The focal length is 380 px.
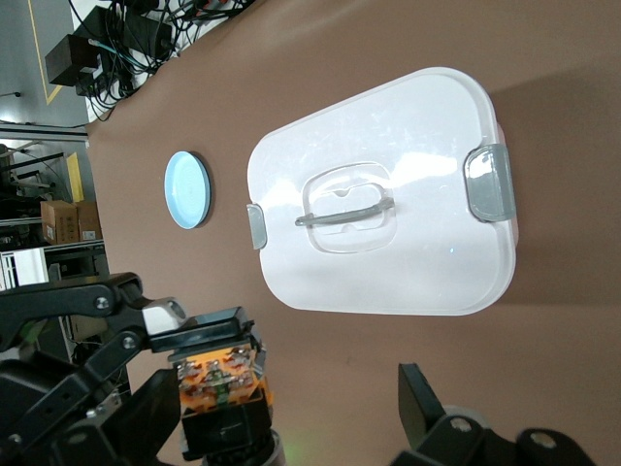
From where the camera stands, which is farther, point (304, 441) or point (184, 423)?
point (304, 441)

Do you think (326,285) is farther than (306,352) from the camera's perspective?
No

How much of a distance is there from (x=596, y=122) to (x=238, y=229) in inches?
24.94

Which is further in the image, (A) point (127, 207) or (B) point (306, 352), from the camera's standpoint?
(A) point (127, 207)

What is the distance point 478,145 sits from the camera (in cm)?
32.6

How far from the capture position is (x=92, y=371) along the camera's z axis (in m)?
0.143

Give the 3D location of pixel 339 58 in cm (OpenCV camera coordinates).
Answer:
(4.1, -27.7, 59.0)

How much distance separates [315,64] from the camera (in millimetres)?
621

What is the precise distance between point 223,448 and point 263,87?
0.674 m

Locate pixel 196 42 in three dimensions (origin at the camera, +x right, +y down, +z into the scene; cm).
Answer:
(-26.0, -42.9, 83.2)

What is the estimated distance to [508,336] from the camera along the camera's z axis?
1.560 ft

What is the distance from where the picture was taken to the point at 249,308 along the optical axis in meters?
0.819

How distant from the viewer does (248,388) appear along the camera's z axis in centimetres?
14.1

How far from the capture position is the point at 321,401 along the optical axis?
709 millimetres

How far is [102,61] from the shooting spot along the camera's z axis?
1.069 m

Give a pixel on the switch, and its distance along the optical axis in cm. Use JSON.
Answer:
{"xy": [224, 387], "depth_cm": 14.1}

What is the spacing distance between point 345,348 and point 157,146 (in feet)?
2.394

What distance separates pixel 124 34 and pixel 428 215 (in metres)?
1.015
